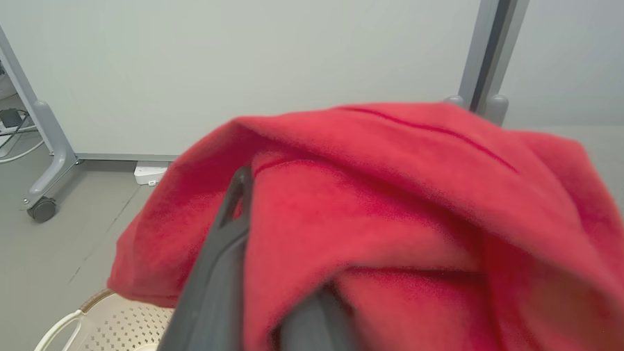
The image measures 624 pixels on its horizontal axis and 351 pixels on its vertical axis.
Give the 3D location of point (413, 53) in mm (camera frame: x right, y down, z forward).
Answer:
(190, -230, 658)

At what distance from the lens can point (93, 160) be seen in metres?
0.955

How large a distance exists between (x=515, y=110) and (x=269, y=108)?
50.3 cm

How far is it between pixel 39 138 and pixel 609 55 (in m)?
1.534

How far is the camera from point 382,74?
27.05 inches

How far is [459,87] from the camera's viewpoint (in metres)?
0.703

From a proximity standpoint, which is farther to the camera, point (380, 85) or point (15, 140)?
point (15, 140)

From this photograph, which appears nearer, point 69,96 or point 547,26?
point 547,26

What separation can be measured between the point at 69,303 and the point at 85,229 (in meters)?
0.201

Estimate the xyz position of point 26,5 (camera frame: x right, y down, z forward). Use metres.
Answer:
(-0.595, -0.356, 0.602)

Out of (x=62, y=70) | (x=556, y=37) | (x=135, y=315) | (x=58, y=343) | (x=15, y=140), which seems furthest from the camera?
(x=15, y=140)

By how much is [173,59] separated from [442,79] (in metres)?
0.550

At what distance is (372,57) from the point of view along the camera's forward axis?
66.4 cm

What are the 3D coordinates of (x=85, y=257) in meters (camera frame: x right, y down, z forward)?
(-0.500, 0.184, 0.692)

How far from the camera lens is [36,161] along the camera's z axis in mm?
957

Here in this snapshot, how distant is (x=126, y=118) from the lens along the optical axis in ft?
2.553

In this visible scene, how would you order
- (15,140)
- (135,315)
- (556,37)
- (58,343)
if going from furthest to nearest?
(15,140) → (556,37) → (58,343) → (135,315)

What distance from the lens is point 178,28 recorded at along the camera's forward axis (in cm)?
63.2

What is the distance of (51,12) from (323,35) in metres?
0.570

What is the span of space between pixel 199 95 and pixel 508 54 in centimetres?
61.6

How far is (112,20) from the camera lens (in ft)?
2.042

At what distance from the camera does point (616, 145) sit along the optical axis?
0.385 meters
